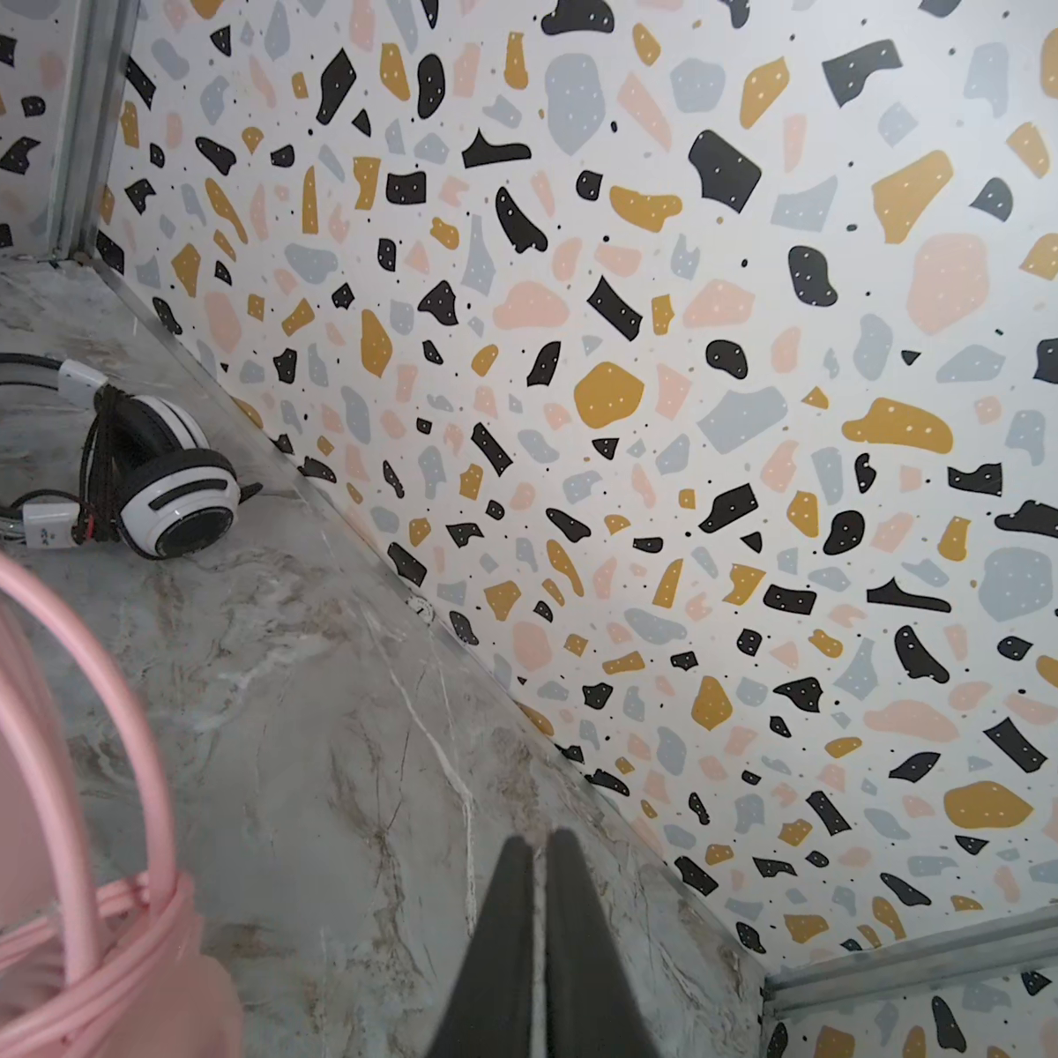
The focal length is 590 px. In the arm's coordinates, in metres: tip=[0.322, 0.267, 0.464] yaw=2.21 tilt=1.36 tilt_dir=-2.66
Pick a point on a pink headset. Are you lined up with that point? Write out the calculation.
Pink headset: pixel (134, 1001)
Going straight down, the gripper lands: below the image
Gap right in the image ≈ -0.038 m
Gap up in the image ≈ -0.003 m
Image right, in the arm's axes = (cos(yaw), sin(yaw)) = (cos(2.21), sin(2.21)) = (-0.597, 0.803)
Image up, in the arm's axes = (-sin(yaw), cos(yaw)) = (-0.803, -0.597)
Move = gap right × image right + gap up × image up = -0.038 × (-0.597, 0.803) + (-0.003) × (-0.803, -0.597) = (0.025, -0.029) m
Goal = tip + move = (0.322, 0.267) + (0.025, -0.029) = (0.347, 0.238) m
Distance to move = √(0.025² + (-0.029)²) = 0.038 m
Lined up (within 0.02 m)? 0.038 ≥ 0.02, so no
